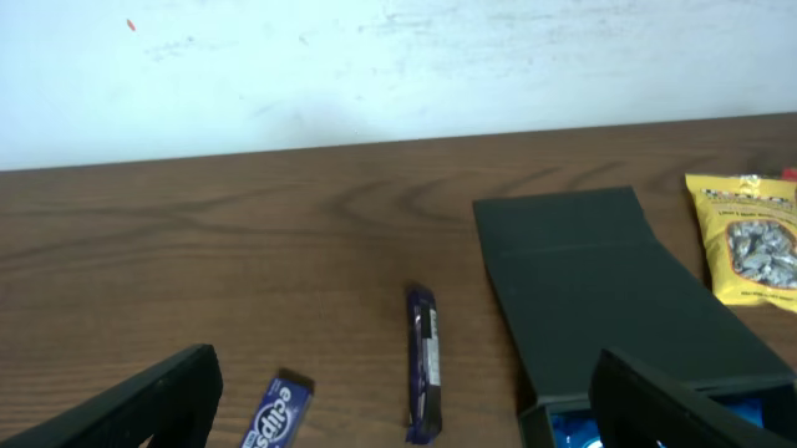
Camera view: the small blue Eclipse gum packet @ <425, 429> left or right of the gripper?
right
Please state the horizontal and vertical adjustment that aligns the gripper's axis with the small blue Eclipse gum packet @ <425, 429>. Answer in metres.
right: 0.020 and down: 0.239
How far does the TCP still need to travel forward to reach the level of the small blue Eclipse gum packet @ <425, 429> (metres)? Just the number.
0.162
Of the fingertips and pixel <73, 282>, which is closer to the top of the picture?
pixel <73, 282>
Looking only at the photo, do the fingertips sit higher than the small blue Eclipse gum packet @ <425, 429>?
yes
